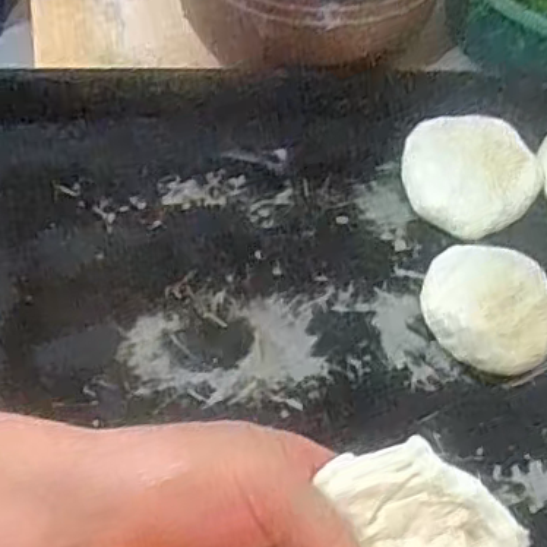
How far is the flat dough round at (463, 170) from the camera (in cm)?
61.6
